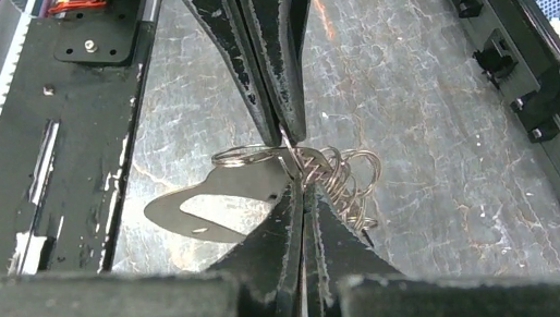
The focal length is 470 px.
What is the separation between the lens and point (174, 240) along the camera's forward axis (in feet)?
1.220

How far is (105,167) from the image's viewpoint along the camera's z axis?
396 millimetres

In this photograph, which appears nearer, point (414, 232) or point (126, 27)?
point (414, 232)

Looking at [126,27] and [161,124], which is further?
[126,27]

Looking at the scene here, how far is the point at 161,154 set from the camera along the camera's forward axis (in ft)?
1.310

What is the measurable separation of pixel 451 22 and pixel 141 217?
32.6 centimetres

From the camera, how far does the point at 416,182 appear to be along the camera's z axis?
1.233 feet

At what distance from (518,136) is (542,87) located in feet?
0.261

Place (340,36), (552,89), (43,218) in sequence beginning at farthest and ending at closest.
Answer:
(340,36) → (43,218) → (552,89)

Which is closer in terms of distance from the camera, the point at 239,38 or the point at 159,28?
the point at 239,38

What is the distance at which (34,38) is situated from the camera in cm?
44.5

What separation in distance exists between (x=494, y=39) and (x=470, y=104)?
6.4 cm

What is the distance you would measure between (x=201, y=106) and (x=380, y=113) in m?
0.156

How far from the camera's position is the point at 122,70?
1.409 ft

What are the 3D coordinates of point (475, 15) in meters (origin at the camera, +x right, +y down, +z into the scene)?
(0.164, -0.120, 0.379)

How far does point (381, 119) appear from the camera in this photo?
398mm

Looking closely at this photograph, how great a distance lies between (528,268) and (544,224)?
3.8cm

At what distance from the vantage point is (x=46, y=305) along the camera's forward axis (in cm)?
3.4

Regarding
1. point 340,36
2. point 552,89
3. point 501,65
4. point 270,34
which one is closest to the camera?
point 270,34

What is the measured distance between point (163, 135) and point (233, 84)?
7.5 cm

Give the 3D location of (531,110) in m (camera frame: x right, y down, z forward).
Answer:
(0.183, -0.035, 0.329)

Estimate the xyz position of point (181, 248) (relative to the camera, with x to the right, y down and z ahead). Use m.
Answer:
(-0.075, 0.069, 0.370)

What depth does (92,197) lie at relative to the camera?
1.274 ft
